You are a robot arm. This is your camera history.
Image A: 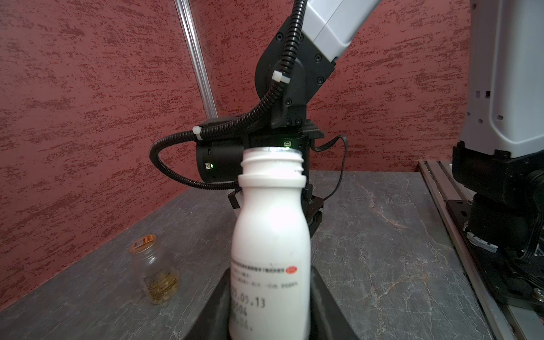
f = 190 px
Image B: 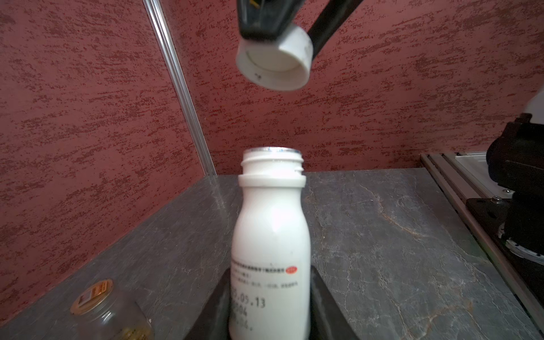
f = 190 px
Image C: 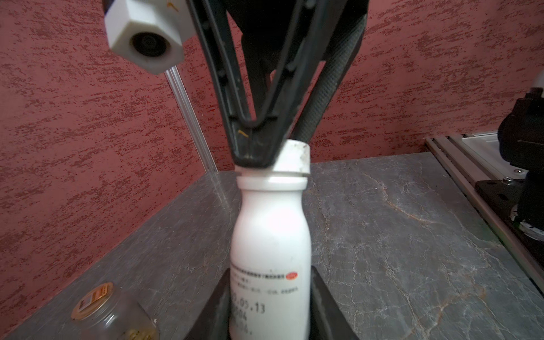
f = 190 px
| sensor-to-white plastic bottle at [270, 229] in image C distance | 7 cm |
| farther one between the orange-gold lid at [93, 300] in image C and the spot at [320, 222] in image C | the spot at [320, 222] in image C |
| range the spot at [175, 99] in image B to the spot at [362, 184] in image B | 66 cm |
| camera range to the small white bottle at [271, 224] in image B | 7 cm |
